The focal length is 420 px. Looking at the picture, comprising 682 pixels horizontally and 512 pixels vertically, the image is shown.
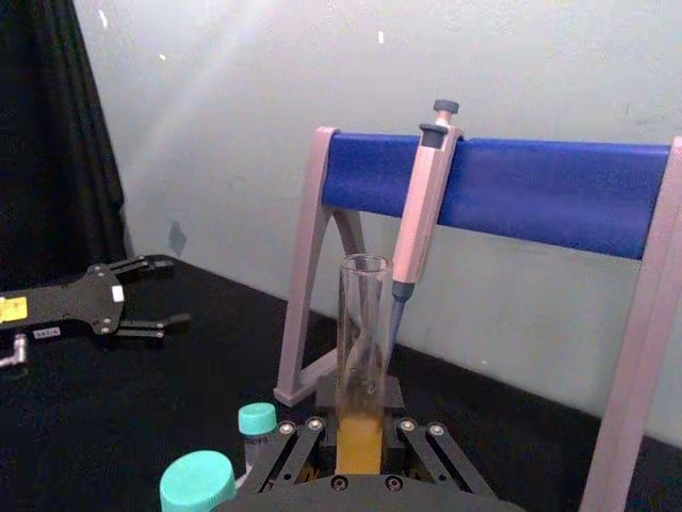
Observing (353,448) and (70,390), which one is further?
(70,390)

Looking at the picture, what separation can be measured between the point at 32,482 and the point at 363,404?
0.363m

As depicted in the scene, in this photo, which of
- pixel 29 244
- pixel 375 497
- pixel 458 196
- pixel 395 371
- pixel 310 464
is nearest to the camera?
pixel 375 497

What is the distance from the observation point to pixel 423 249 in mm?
315

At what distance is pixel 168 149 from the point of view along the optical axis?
77.2 centimetres

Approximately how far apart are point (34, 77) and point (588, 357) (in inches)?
41.55

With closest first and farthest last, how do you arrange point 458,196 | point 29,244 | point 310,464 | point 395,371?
point 310,464 < point 458,196 < point 395,371 < point 29,244

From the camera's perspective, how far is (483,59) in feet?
1.284

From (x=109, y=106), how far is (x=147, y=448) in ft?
2.455

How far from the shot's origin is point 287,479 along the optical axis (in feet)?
0.370

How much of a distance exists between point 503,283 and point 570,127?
0.163 metres

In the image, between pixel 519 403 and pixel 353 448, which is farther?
pixel 519 403

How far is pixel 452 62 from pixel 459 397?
34.2 centimetres

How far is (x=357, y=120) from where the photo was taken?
1.641ft

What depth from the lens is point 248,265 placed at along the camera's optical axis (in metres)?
0.720

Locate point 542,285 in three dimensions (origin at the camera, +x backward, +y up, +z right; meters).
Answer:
(-0.414, -0.029, 0.203)

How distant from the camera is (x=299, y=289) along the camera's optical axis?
413 millimetres

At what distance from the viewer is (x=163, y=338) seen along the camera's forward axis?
1.169 feet

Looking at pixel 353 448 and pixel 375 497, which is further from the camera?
pixel 353 448

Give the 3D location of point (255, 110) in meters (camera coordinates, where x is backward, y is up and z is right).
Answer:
(-0.605, 0.211, -0.120)

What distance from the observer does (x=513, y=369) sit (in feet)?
1.504

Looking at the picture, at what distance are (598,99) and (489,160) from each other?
0.425 ft

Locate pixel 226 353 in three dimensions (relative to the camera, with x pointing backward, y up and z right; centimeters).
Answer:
(-52.7, -12.2, -14.1)
